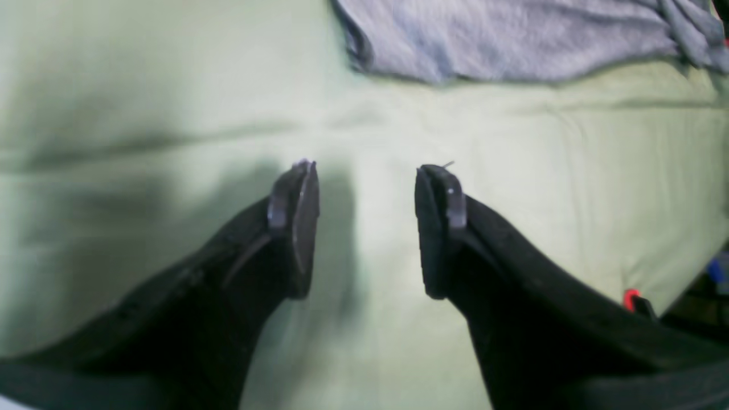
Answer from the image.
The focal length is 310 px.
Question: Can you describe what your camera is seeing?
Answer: My two dark gripper fingers are open above a pale green, slightly creased surface, with a piece of greyish cloth lying near the top and some dark and red items at the right edge.

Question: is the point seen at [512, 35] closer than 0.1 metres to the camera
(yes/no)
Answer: no

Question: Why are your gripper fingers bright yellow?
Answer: They aren't yellow; they're dark grey or black.

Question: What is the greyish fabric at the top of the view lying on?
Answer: A pale green surface

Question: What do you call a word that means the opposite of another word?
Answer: An antonym

